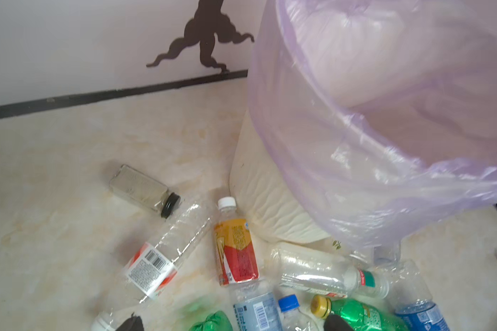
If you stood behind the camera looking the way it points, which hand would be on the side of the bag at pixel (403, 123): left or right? Right
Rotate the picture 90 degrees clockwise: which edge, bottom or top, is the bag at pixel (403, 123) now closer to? Bottom
